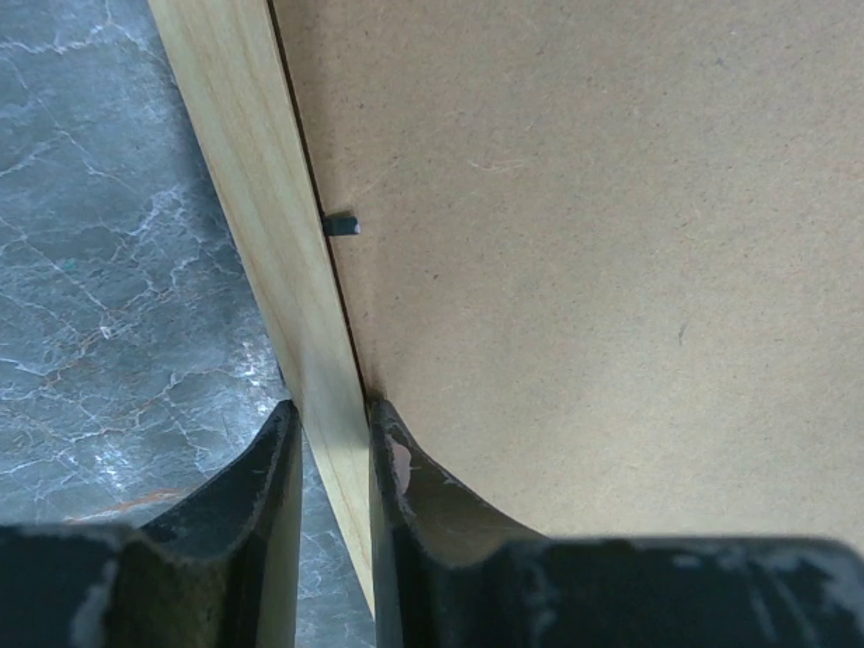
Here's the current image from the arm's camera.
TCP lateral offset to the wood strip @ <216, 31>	Left by 17 millimeters.
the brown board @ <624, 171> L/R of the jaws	Right.
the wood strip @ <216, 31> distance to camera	90 millimeters.
